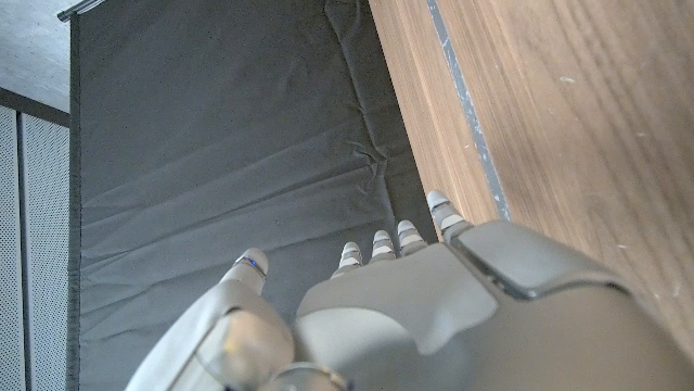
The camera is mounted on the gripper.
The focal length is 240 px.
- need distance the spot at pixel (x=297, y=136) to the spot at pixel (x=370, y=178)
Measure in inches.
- approx. 7.4 inches
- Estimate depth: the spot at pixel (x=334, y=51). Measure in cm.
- approx. 56.4 centimetres
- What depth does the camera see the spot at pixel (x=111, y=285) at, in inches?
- approx. 21.8 inches
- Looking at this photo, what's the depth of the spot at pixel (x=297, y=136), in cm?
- approx. 54.3 centimetres
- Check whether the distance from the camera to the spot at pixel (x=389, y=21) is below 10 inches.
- no
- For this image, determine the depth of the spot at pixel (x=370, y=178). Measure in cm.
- approx. 49.8 centimetres
